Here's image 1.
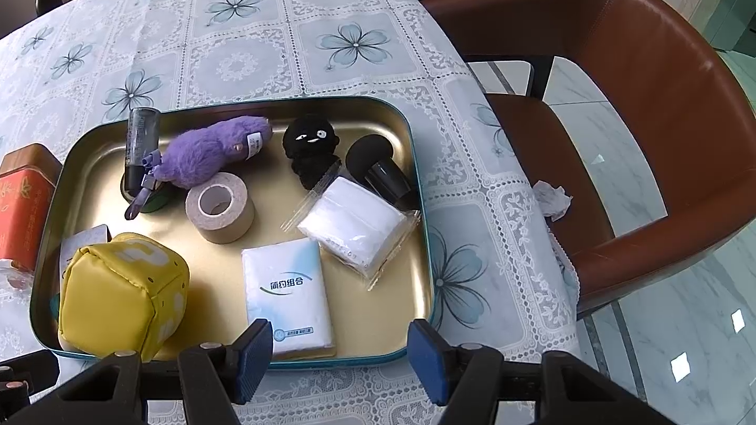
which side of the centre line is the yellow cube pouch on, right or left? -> left
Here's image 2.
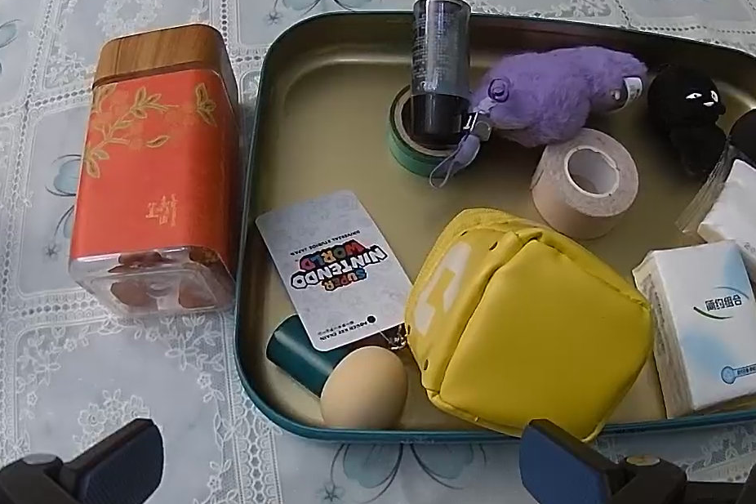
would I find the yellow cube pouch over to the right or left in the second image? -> right
